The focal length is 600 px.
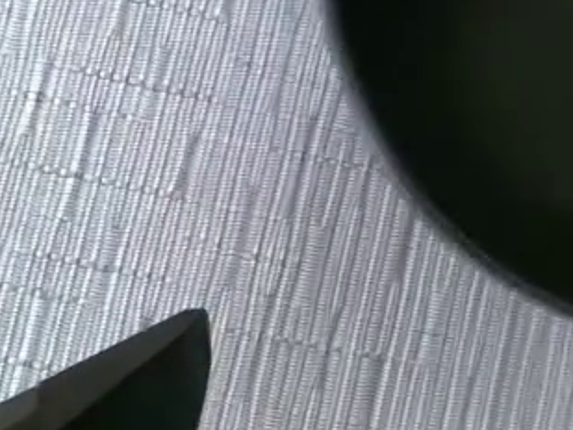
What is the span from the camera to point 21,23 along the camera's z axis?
0.189 metres

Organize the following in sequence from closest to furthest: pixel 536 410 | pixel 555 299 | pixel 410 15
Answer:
1. pixel 555 299
2. pixel 410 15
3. pixel 536 410

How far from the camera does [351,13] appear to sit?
11.6 centimetres

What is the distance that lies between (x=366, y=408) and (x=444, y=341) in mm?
31

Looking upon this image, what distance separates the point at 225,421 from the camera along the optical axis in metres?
0.178

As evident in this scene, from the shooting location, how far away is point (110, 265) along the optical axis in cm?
18.3

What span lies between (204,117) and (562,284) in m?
0.114

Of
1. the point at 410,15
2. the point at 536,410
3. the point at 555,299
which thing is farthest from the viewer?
the point at 536,410

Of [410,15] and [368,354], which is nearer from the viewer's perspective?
[410,15]

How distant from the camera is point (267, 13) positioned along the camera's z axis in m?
0.188

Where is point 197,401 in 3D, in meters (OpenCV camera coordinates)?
(-0.014, 0.031, 0.102)

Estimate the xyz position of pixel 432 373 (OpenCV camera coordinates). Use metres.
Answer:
(0.045, 0.049, 0.178)

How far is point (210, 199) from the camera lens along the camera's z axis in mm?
184

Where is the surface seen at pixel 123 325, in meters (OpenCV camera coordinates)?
(-0.046, 0.032, 0.181)

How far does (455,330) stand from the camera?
0.179 meters

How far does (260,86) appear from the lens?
18.6 centimetres

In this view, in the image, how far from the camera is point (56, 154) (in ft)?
0.610

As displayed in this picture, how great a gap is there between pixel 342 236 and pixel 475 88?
0.058m

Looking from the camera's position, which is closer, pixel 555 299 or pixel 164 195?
pixel 555 299

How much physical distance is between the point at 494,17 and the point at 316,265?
0.088 meters

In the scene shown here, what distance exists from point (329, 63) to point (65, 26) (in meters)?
0.078

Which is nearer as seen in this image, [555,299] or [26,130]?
[555,299]

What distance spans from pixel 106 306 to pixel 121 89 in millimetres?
64
